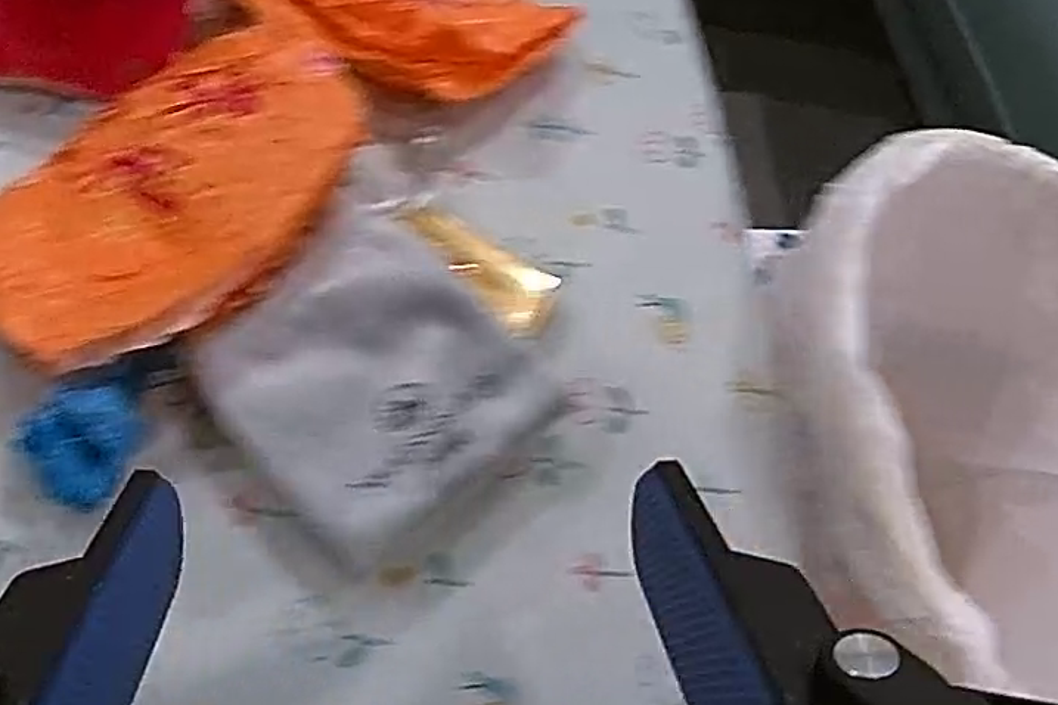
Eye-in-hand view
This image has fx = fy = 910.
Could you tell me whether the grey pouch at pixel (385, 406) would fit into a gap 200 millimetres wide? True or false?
true
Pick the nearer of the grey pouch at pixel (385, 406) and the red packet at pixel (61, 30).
the grey pouch
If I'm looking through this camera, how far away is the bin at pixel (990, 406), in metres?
approximately 0.404 metres
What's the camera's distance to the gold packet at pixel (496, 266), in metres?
approximately 0.272 metres
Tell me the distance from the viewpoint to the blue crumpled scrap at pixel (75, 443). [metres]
approximately 0.217 metres
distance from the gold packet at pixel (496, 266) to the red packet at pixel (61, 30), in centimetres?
approximately 17.4 centimetres
